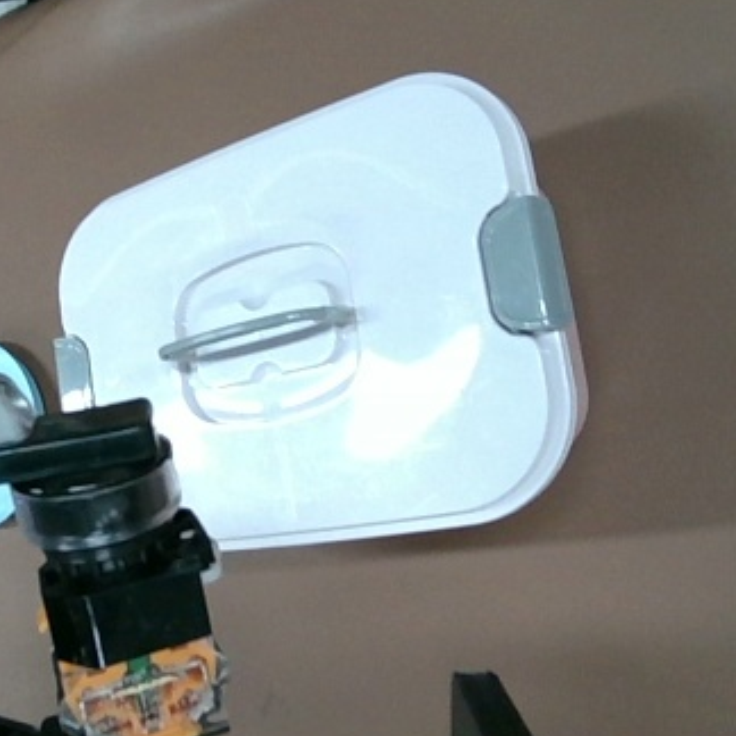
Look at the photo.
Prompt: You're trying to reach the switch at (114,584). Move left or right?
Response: left

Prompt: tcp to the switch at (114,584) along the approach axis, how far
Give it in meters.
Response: 0.025

